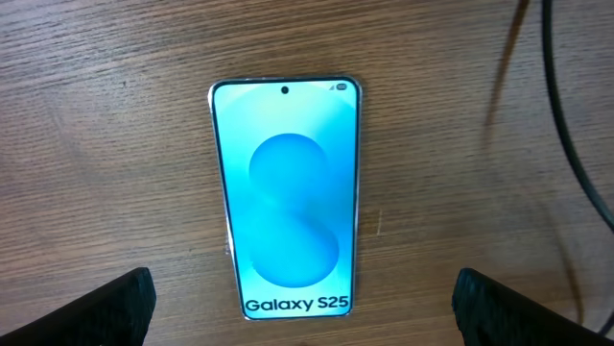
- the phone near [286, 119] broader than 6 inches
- No
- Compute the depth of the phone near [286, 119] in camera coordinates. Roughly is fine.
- I'd estimate 15 centimeters.
